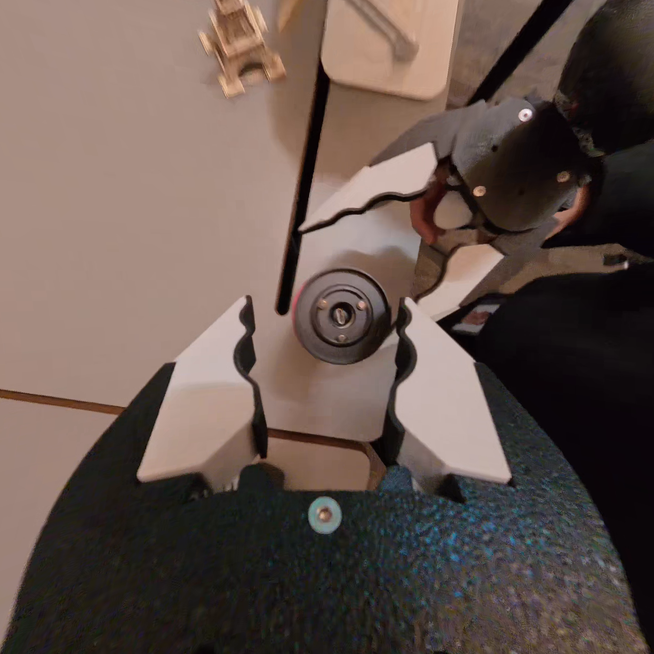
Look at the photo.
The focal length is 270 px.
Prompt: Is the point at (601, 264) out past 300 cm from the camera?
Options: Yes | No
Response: No

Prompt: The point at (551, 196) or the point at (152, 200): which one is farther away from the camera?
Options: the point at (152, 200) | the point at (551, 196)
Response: the point at (152, 200)

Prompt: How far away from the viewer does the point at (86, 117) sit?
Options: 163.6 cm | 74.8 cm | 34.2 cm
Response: 34.2 cm

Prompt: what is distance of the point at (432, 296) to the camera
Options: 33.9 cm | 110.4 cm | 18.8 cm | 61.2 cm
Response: 18.8 cm

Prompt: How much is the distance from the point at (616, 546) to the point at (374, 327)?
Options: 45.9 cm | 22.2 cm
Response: 22.2 cm

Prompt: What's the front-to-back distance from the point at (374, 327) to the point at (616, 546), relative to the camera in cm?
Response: 2.7 cm.

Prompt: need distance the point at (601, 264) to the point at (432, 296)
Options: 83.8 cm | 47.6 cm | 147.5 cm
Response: 147.5 cm

